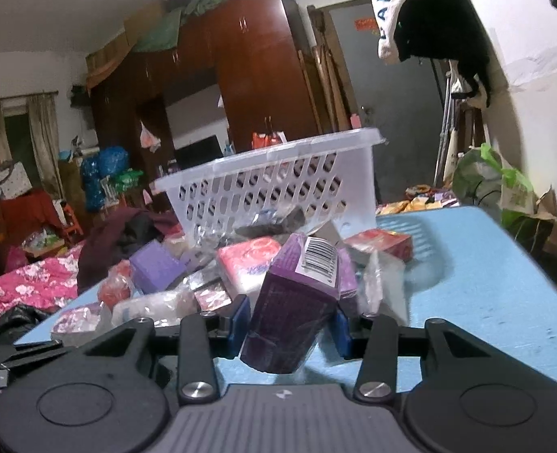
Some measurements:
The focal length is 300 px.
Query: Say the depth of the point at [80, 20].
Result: 239 centimeters.
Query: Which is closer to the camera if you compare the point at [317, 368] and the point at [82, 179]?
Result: The point at [317, 368].
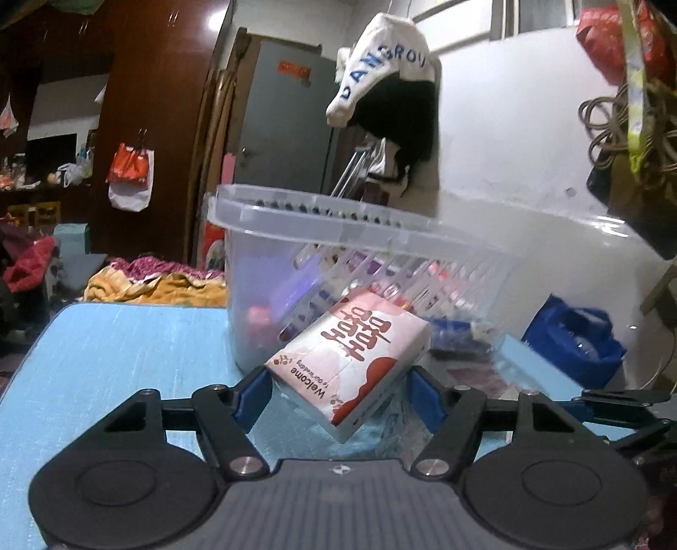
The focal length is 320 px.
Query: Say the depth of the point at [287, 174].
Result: 244 centimeters.
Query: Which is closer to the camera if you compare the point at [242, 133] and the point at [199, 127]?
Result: The point at [199, 127].
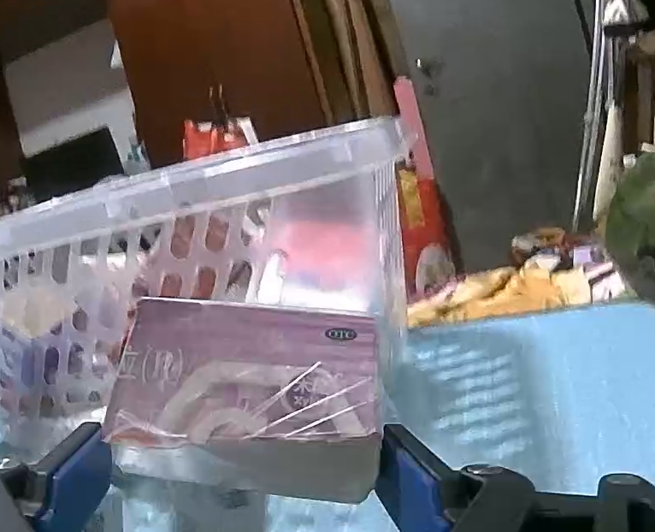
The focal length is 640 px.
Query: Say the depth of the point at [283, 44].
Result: 233 centimeters.
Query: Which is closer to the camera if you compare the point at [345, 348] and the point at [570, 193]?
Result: The point at [345, 348].
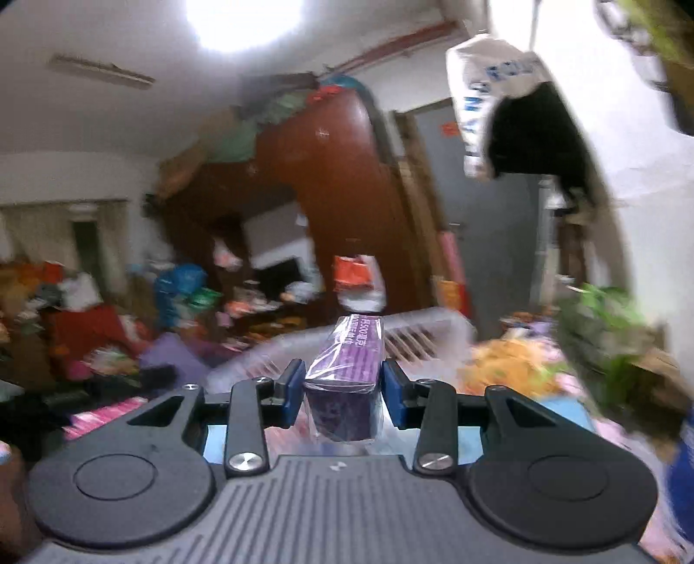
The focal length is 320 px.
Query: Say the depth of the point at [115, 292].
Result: 308 centimeters.
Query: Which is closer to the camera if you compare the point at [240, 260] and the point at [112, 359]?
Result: The point at [112, 359].
